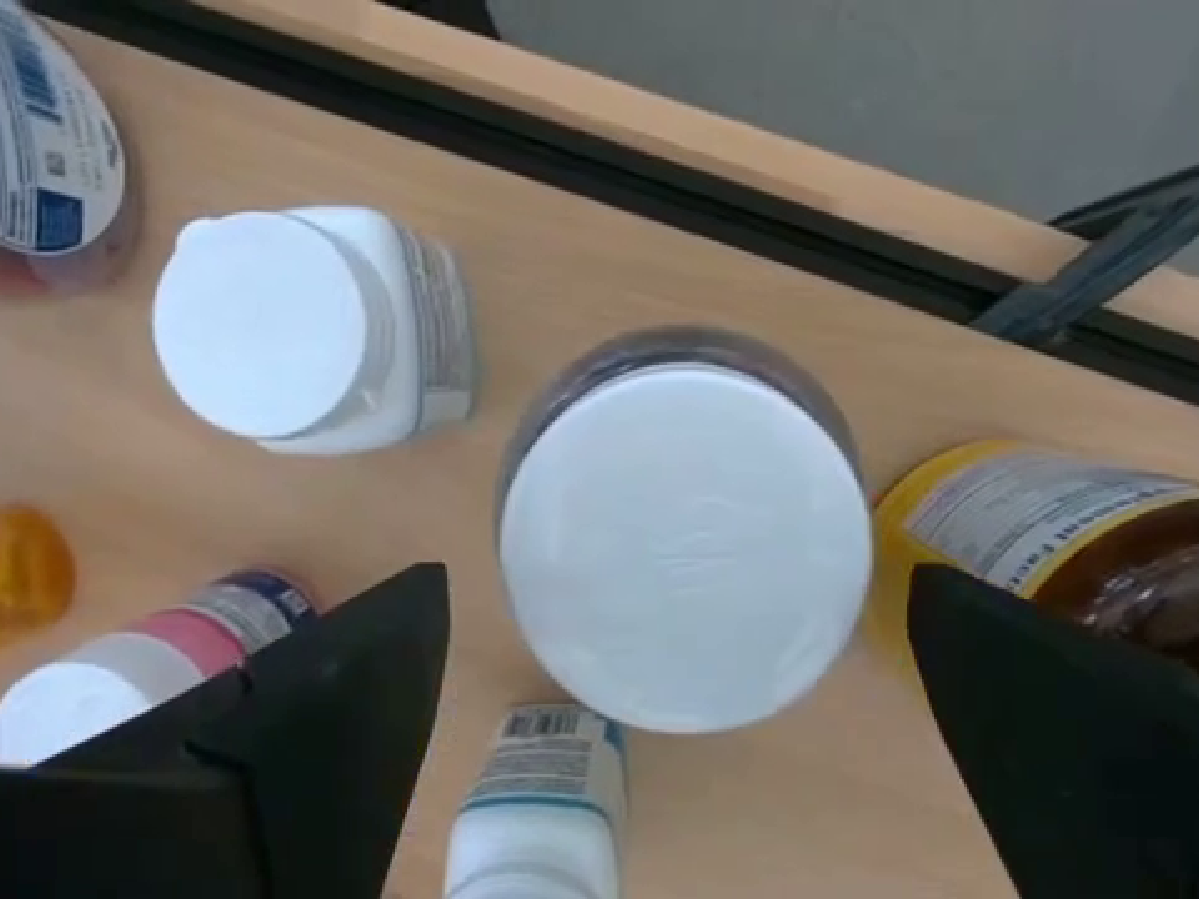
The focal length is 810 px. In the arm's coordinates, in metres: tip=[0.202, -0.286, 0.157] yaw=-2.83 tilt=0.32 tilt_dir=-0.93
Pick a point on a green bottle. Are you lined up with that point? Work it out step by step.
Green bottle: at (688, 543)
Going straight down, the gripper lands at: (687, 592)
Gap right in the picture ~ 0.000 m
Gap up in the picture ~ 0.007 m
Picture right, in the arm's axes = (cos(yaw), sin(yaw)) = (cos(-2.83), sin(-2.83)) = (-0.952, -0.307)
Picture up, in the arm's axes = (-sin(yaw), cos(yaw)) = (0.307, -0.952)
Move = gap right * picture right + gap up * picture up = 0.000 * (-0.952, -0.307) + 0.007 * (0.307, -0.952) = (0.002, -0.007) m
Target = tip + move = (0.202, -0.286) + (0.002, -0.007) = (0.204, -0.293) m
Length of the move = sqrt(0.002**2 + (-0.007)**2) = 0.007 m
Lined up (within 0.02 m)? 0.007 < 0.02, so yes
